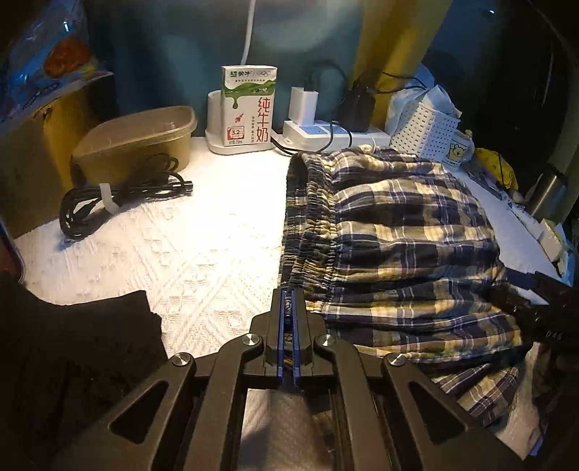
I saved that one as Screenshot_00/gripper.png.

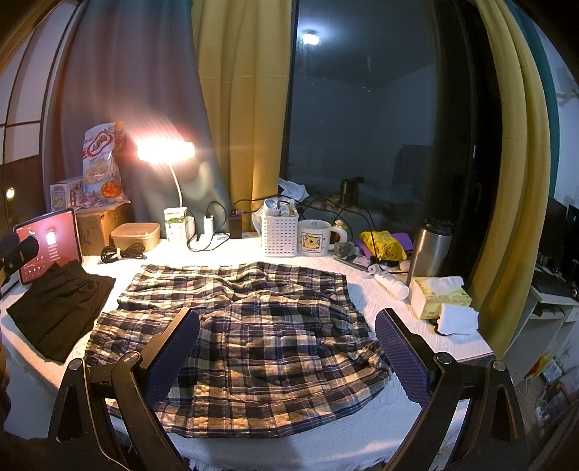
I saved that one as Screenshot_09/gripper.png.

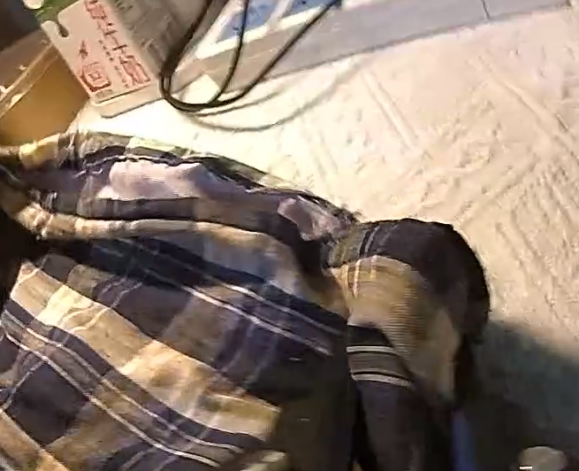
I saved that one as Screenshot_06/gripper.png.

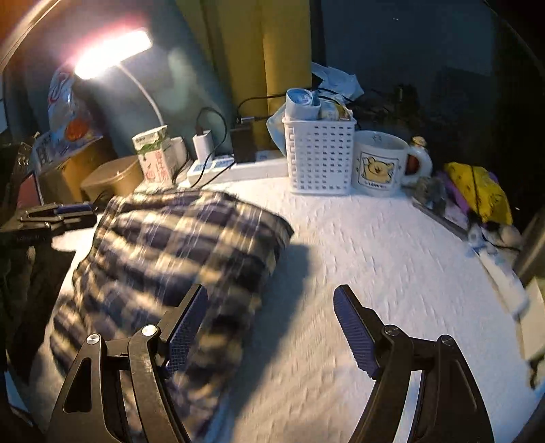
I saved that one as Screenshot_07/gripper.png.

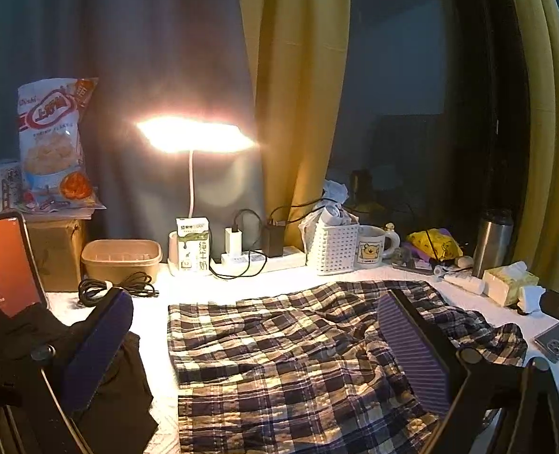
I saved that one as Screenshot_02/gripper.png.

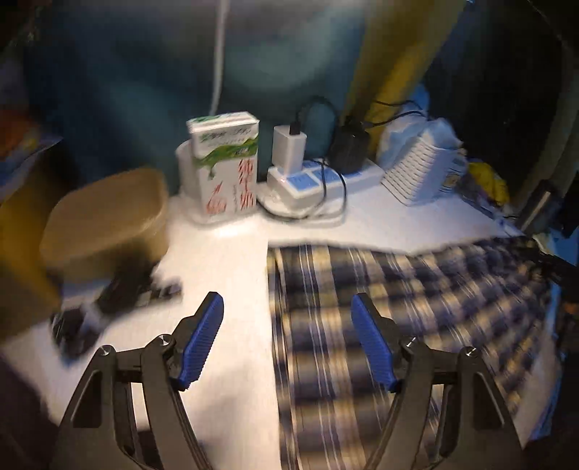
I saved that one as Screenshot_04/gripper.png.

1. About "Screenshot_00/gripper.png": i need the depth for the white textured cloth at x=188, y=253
The camera is 15.8 cm from the white textured cloth at x=188, y=253.
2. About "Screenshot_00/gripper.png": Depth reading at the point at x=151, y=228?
The point at x=151, y=228 sits about 16.9 cm away.
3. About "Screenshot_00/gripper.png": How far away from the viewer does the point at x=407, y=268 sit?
It's roughly 11.6 cm from the lens.
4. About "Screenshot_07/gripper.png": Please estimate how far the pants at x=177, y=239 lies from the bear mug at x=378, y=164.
Around 27.0 cm, point to point.
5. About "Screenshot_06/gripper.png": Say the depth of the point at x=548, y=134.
Around 15.8 cm.
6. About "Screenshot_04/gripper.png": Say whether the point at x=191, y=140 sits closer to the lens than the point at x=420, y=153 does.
yes
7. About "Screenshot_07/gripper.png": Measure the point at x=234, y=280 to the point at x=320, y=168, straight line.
About 19.6 cm.
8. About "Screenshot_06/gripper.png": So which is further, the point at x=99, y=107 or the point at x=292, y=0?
Probably the point at x=99, y=107.
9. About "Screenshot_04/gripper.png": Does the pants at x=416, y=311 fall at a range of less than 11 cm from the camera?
no
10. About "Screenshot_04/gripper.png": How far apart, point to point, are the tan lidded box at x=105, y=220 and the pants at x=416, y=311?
Roughly 30.8 cm.
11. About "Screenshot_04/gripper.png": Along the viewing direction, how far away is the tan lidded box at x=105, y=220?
Its depth is about 16.1 cm.
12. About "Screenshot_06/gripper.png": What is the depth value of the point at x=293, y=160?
21.4 cm or so.
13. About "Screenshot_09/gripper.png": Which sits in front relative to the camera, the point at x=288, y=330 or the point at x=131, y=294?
Looks like the point at x=288, y=330.
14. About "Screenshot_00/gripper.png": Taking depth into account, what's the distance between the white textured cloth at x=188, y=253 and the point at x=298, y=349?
Around 12.0 cm, point to point.
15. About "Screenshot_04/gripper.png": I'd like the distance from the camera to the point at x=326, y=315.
17.3 cm or so.
